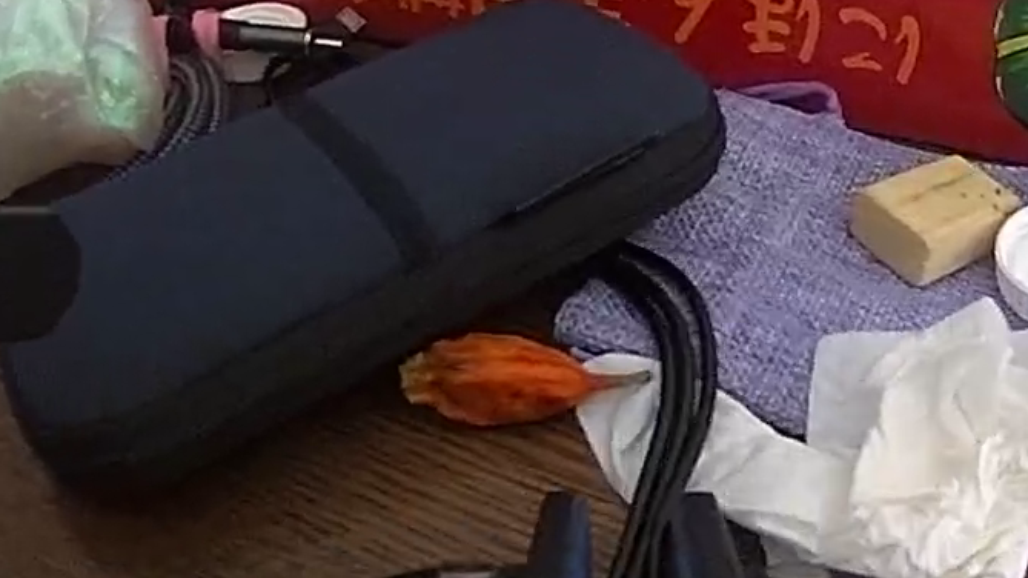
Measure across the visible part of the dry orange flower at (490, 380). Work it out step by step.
Physical size: about 4.1 cm
Opposite edges: (401, 380), (640, 380)
Size in pixels = 640 - 401 = 239 px
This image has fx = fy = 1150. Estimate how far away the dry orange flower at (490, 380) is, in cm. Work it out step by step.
Depth = focal length * physical size / size in pixels = 1150 * 4.1 / 239 = 19.7 cm
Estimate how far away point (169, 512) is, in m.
0.181
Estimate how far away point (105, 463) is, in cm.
16.8
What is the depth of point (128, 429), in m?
0.167
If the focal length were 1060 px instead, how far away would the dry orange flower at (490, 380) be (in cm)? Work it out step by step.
Depth = focal length * physical size / size in pixels = 1060 * 4.1 / 239 = 18.2 cm
